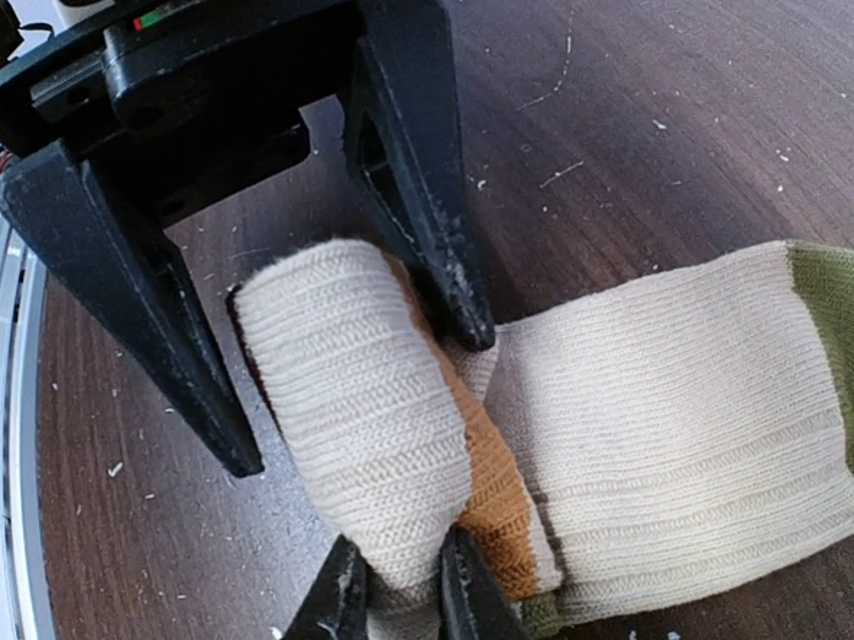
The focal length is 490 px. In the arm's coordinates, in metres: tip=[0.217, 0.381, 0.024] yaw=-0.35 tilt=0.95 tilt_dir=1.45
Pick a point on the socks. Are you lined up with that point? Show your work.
Socks: at (362, 423)
Going straight down, the gripper lands at: (405, 552)
Gap right in the picture: about 0.000 m
Gap up in the picture: about 0.022 m
Picture right, in the arm's axes = (cos(yaw), sin(yaw)) = (cos(-0.35), sin(-0.35)) = (0.939, -0.343)
Picture up, in the arm's axes = (-sin(yaw), cos(yaw)) = (0.343, 0.939)
Move = gap right * picture right + gap up * picture up = 0.000 * (0.939, -0.343) + 0.022 * (0.343, 0.939) = (0.008, 0.021) m
Goal = tip + move = (0.217, 0.381) + (0.008, 0.021) = (0.225, 0.402) m
Distance to move = sqrt(0.008^2 + 0.021^2) = 0.022 m
Lined up (within 0.02 m)? 0.022 >= 0.02, so no
